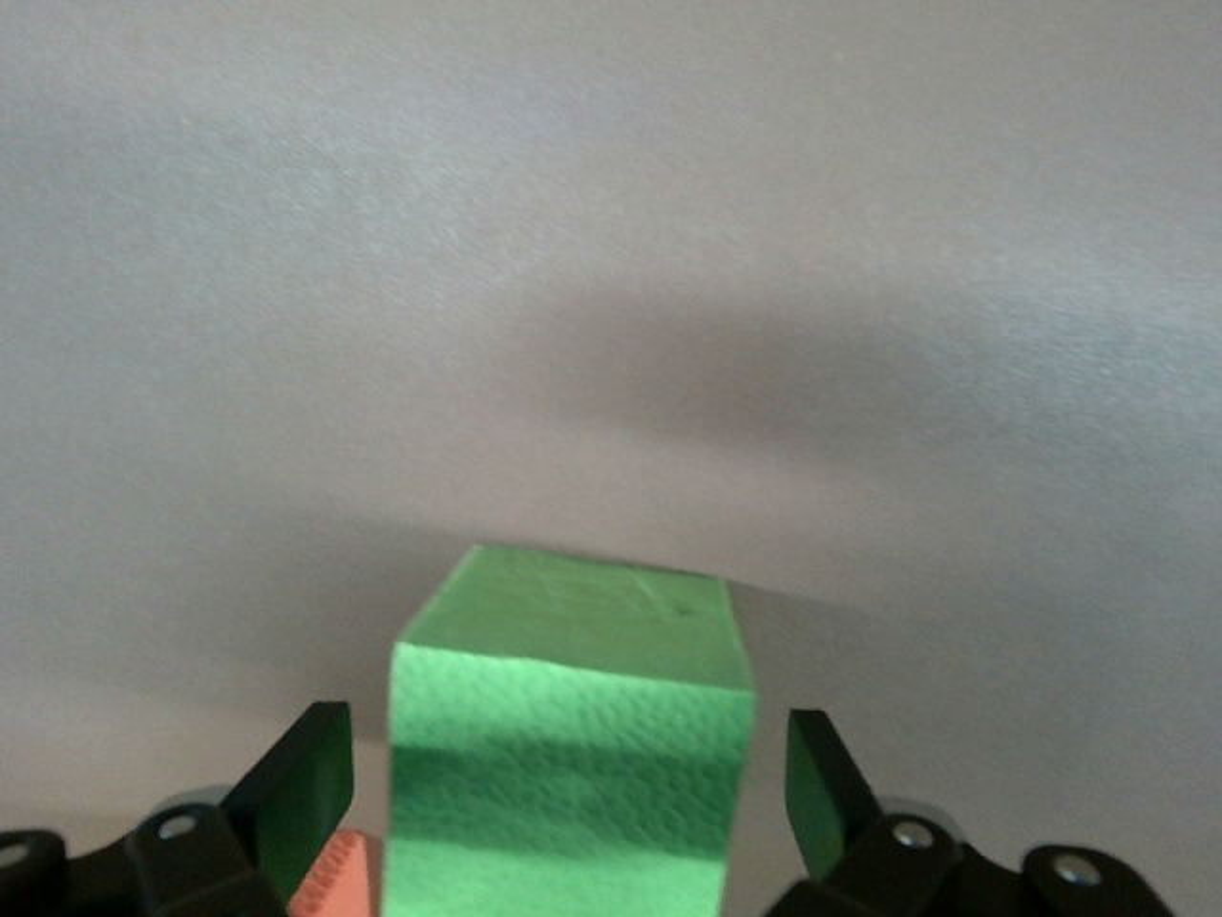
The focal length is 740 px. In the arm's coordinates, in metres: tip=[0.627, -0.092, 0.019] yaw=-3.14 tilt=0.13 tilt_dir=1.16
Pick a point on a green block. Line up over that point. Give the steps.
Green block: pixel (566, 746)
Going straight down, the gripper lands at: (570, 746)
Error right in the picture ~ 0.004 m
Error up in the picture ~ 0.022 m
Picture right, in the arm's axes = (cos(yaw), sin(yaw)) = (cos(-3.14), sin(-3.14)) = (-1.000, -0.002)
Picture up, in the arm's axes = (-sin(yaw), cos(yaw)) = (0.002, -1.000)
Move = error right * picture right + error up * picture up = 0.004 * (-1.000, -0.002) + 0.022 * (0.002, -1.000) = (-0.004, -0.022) m
Goal = tip + move = (0.627, -0.092) + (-0.004, -0.022) = (0.623, -0.114) m
Length of the move = sqrt((-0.004)**2 + (-0.022)**2) = 0.022 m
Lined up already (within 0.02 m)? 0.022 >= 0.02, so no
